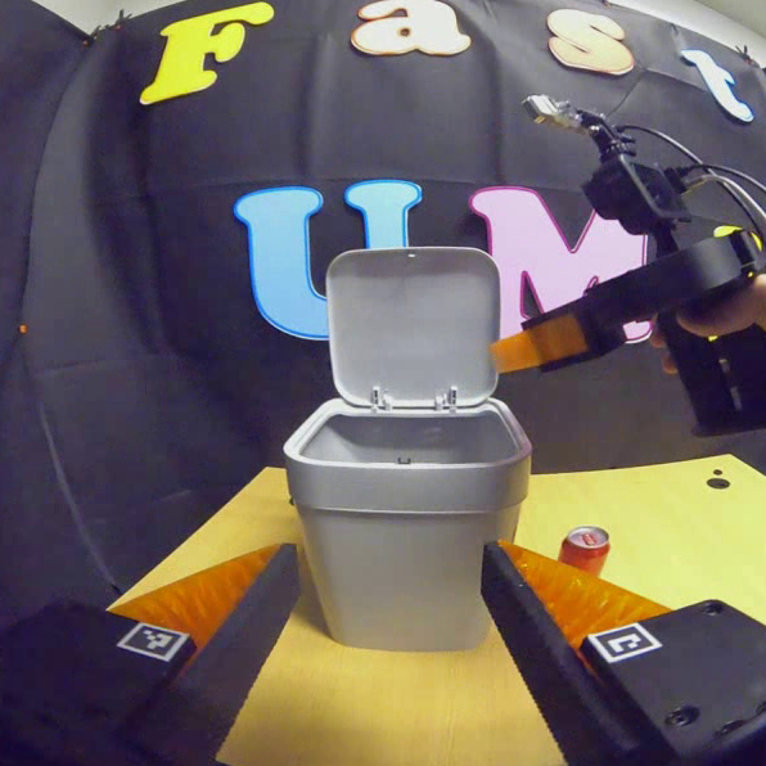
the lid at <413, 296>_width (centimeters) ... 20
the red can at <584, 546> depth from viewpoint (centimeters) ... 42
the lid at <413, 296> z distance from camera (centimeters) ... 45
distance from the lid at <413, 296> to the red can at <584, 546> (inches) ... 16
